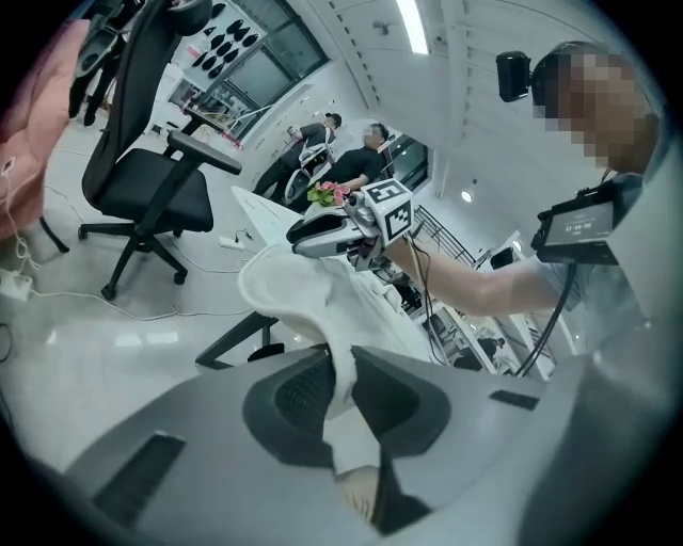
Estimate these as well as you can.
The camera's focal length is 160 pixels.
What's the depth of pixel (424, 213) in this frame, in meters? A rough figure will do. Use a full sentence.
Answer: Seen from the camera, pixel (424, 213) lies at a depth of 7.0 m.
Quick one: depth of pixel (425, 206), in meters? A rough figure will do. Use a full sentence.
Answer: Looking through the camera, pixel (425, 206) is about 7.0 m away.
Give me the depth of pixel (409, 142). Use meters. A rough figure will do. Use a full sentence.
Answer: In camera coordinates, pixel (409, 142) has a depth of 4.1 m.
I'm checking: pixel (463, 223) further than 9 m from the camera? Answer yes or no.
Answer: No
